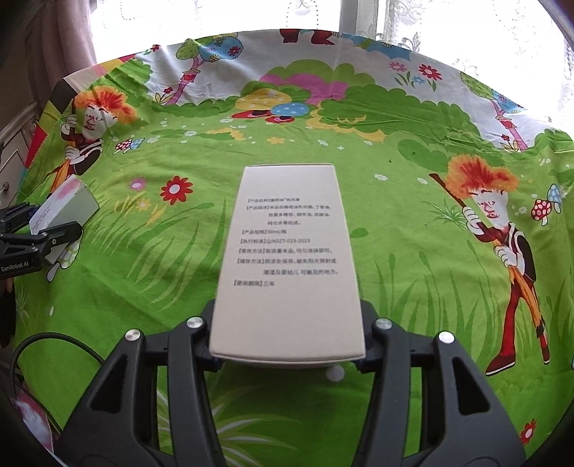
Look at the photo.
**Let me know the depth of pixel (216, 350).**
Approximately 0.062 metres

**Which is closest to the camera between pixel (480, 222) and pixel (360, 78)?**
Pixel (480, 222)

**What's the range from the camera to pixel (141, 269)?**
Approximately 0.130 metres

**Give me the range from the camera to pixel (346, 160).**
Approximately 0.214 metres

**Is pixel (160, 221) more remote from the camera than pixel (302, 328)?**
Yes

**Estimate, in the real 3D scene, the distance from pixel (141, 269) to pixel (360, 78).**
Approximately 0.381 metres

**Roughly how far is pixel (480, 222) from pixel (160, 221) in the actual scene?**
Approximately 0.299 metres

